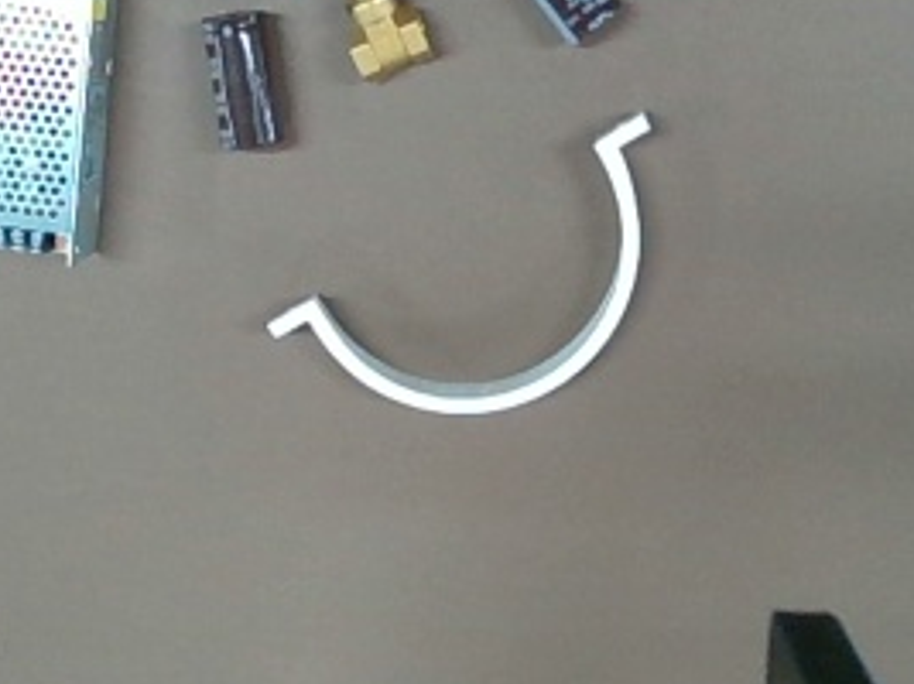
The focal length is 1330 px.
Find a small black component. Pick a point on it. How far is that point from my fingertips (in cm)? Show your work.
Where the fingertips would meet: pixel (376, 683), depth: about 16.4 cm
Small black component: pixel (237, 39), depth: about 60.3 cm
Forward = object depth - fingertip depth = 60.3 - 16.4 = 43.9 cm
Right of the fingertips: about -9.0 cm
Down from the fingertips: about -12.7 cm
Total distance = sqrt(forward^2 + right^2 + down^2) = sqrt(43.9^2 + (-9.0)^2 + (-12.7)^2) = 46.6 cm
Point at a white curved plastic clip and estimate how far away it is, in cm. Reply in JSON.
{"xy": [484, 398], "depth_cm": 62.0}
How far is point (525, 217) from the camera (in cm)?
62.6
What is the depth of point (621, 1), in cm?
61.1
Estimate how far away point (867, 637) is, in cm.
64.3
